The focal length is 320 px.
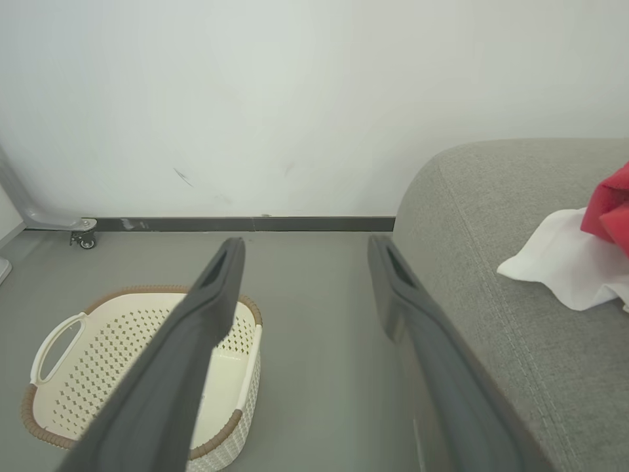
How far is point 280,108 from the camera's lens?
2.070 ft

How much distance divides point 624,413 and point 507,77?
1.896 ft

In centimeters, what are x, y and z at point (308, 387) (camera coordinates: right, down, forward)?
(-0.9, 25.1, 53.3)

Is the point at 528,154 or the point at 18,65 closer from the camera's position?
the point at 528,154

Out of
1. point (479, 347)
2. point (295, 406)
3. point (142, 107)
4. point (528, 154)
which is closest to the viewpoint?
point (479, 347)

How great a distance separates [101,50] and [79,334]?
51.4 cm

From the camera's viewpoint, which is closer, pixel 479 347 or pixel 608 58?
pixel 479 347

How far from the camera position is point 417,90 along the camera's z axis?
1.973 feet

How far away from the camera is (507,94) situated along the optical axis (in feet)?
1.967

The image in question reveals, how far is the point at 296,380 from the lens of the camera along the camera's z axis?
542 millimetres

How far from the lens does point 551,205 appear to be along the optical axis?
0.998 ft

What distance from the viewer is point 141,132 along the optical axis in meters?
0.671

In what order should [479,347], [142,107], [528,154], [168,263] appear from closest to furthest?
[479,347] < [528,154] < [142,107] < [168,263]

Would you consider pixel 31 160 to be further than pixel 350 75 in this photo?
Yes

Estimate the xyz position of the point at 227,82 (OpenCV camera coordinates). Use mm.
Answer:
(-166, -293, 599)

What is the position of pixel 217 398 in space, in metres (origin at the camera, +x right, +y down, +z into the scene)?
(-0.155, 0.263, 0.509)

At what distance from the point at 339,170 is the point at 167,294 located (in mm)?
433

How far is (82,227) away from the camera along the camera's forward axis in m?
0.773

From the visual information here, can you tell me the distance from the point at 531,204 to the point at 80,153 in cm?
86.4

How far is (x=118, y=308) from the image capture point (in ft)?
1.657

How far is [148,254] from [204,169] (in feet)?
0.887

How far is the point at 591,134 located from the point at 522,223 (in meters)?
0.525

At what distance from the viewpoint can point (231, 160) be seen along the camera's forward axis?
2.330ft
